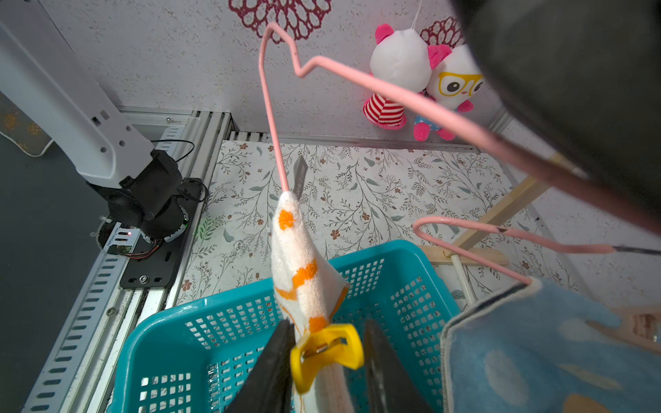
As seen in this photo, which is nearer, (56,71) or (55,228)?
(56,71)

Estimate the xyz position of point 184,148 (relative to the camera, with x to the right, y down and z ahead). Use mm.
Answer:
(-319, -111, 512)

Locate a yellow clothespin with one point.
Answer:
(327,352)

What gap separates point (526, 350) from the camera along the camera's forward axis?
0.240 m

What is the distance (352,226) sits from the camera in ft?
1.491

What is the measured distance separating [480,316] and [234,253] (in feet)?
1.157

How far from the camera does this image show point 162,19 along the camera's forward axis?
0.442 metres

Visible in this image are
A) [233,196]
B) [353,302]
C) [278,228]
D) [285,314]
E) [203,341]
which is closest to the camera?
[278,228]

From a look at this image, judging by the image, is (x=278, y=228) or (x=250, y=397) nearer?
(x=250, y=397)

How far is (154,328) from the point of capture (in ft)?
0.768

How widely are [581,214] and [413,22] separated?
503mm

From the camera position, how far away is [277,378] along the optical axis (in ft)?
0.229

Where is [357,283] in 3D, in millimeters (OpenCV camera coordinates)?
(44, 111, 339)

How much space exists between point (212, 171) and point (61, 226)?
24.8 centimetres

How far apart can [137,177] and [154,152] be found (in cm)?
3.6

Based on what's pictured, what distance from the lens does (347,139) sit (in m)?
0.649

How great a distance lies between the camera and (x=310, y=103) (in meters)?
0.589

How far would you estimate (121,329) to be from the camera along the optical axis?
317 mm
